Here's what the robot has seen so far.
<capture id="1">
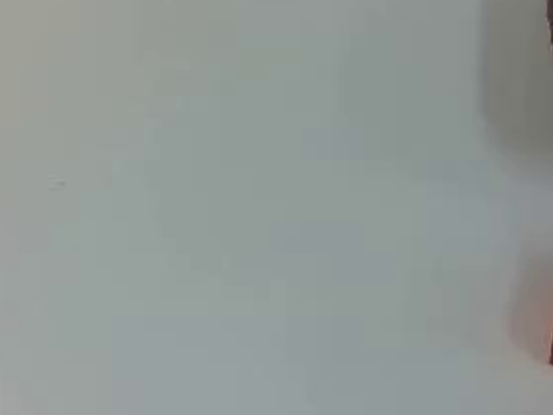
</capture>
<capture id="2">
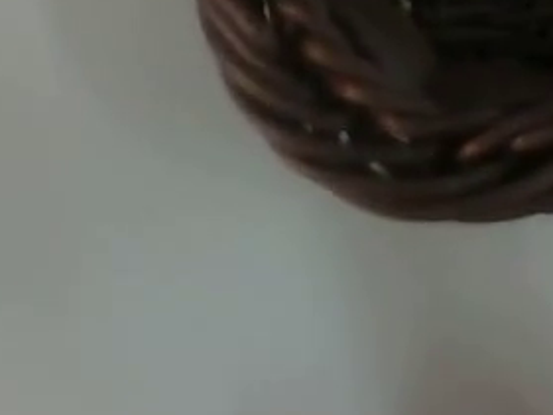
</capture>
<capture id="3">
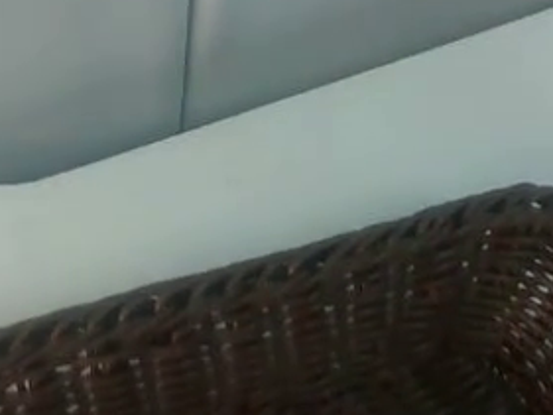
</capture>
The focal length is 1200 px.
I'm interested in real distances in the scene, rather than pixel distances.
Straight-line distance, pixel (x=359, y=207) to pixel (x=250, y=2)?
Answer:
95 millimetres
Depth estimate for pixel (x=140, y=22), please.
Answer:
482 millimetres
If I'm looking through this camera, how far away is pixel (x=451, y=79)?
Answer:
538 millimetres
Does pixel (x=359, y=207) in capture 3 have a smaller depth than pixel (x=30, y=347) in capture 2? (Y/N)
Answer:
N
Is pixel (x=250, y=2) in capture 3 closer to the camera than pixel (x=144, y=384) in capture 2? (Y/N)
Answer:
N
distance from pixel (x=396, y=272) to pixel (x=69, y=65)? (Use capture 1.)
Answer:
225 millimetres
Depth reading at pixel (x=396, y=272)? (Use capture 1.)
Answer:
525 millimetres
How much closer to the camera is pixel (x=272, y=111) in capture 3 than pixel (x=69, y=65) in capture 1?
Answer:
127 millimetres
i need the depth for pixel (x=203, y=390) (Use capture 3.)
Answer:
406 millimetres
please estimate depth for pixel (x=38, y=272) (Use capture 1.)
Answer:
541 millimetres
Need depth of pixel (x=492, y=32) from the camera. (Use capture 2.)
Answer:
216 millimetres
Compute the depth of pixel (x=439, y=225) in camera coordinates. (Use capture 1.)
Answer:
543 millimetres
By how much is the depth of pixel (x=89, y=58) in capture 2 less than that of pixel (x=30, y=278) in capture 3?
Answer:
229 millimetres
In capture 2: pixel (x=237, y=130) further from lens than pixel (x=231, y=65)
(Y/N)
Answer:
Y
